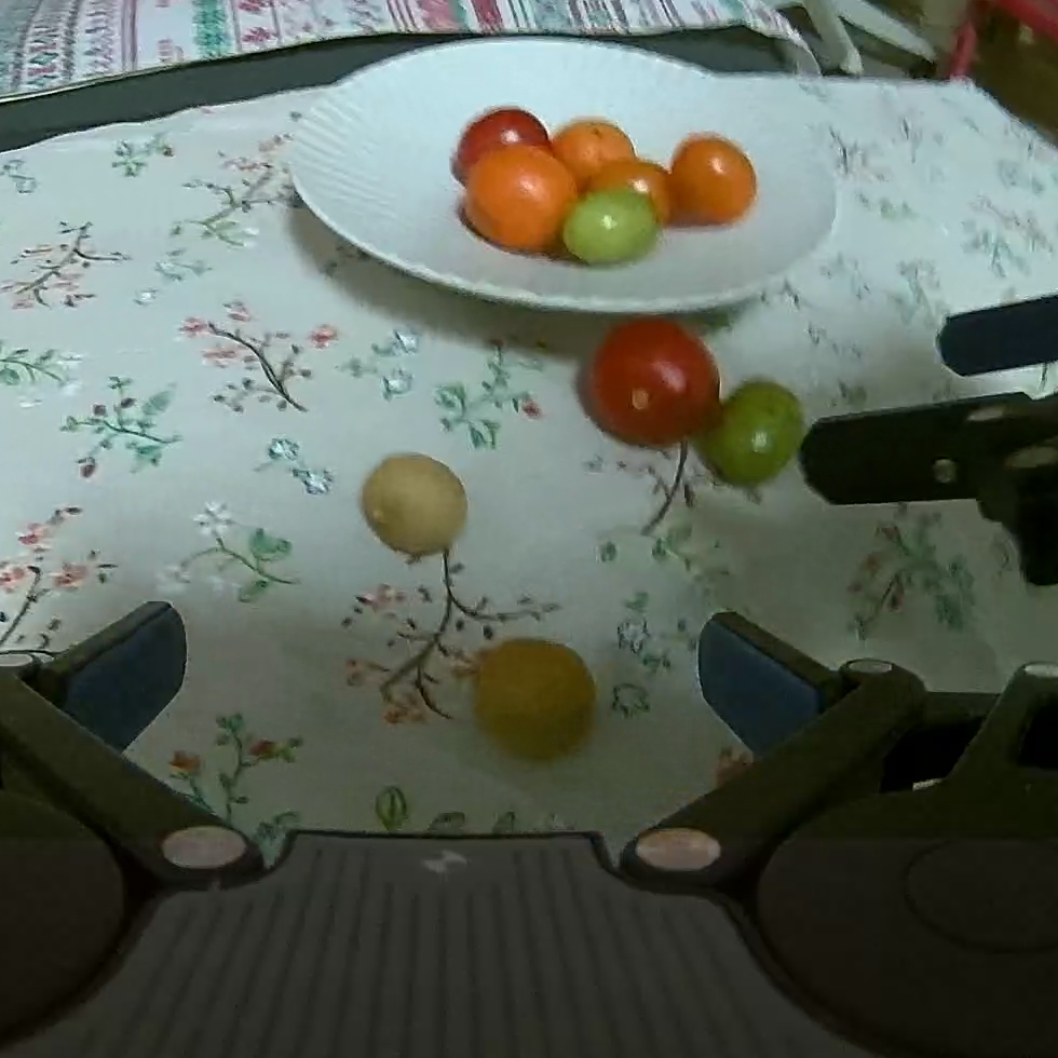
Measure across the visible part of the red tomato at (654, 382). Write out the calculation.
Real size: about 4.0 cm
Edges: (586, 382), (719, 382)
Size in pixels = 719 - 586 = 133 px
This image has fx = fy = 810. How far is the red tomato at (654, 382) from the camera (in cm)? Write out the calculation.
Distance = focal length * real size / size in pixels = 810 * 4.0 / 133 = 24.4 cm
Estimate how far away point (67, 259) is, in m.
0.301
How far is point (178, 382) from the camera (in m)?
0.254
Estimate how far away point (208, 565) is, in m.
0.209
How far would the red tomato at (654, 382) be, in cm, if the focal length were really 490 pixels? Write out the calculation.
Distance = focal length * real size / size in pixels = 490 * 4.0 / 133 = 14.7 cm
